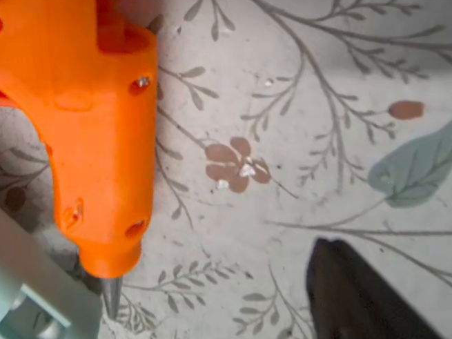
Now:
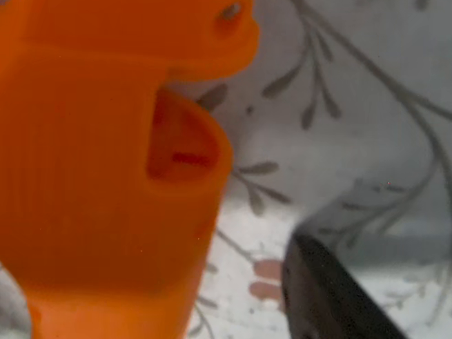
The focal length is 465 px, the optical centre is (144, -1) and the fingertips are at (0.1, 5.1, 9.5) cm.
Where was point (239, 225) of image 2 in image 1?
[189, 118]
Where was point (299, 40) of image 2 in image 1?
out of view
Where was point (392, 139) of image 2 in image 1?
[271, 41]
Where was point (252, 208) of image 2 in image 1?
[195, 104]
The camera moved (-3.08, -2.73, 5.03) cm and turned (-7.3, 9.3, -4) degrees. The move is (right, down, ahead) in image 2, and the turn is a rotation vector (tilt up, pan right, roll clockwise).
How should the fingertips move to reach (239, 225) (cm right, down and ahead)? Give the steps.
In image 1: (189, 118)
Lens distortion: small
With the camera's turn undone = (189, 118) rotated by (7.3, -9.3, 4) degrees = (107, 57)
Disparity in y = 57 − 225 = -168 px
Pixels from centre = 57 − (-1) = 58 px
Depth = (focal length × move down − pixels from centre × move ahead) / disparity = (465 × (-2.73) − 58 × 5.03) / (-168) = (-1269.45 − 291.74) / (-168) = -1561.19 / (-168) = 9.3 cm
Right of the camera ≈ 1.9 cm
Down from the camera ≈ 4.2 cm
From the fingertips = (right, down, depth) − fingertips = (1.9, 4.2, 9.3) − (0.1, 5.1, 9.5) = (1.8, -0.9, -0.2) cm
Between the fingers? yes
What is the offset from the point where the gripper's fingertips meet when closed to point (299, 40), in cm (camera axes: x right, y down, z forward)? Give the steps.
In image 1: out of view, so can't triangulate
Estimated depth ≈ 7.7 cm
Right of the camera = (x − centre x) × depth / focal length = (299 − 144) × 7.7 / 465 = 2.6 cm
Down from the camera = (y − centre y) × depth / focal length = (40 − (-1)) × 7.7 / 465 = 0.7 cm
From the fingertips = (right, down, depth) − fingertips = (2.6, 0.7, 7.7) − (0.1, 5.1, 9.5) = (2.5, -4.4, -1.8) cm
Between the fingers? no
